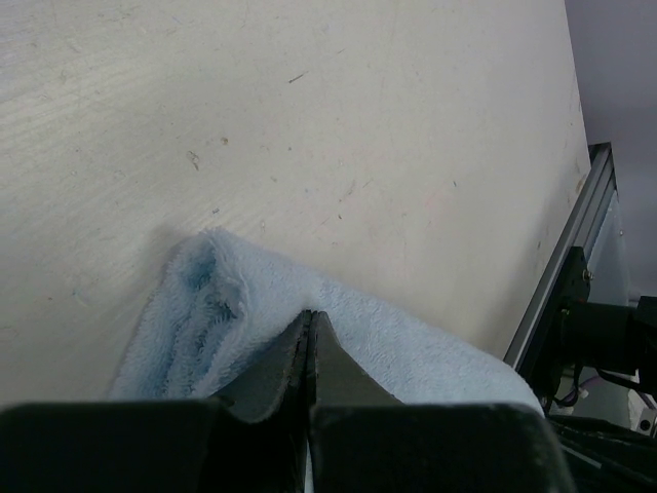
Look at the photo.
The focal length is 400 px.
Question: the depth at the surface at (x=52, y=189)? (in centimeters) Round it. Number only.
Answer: 12

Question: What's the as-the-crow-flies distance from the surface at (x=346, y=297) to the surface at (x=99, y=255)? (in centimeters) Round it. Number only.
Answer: 9

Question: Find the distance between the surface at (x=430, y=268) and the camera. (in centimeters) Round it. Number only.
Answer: 25

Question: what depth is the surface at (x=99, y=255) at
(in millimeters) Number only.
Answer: 124

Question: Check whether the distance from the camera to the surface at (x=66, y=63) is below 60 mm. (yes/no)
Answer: No

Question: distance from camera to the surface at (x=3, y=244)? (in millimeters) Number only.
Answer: 108

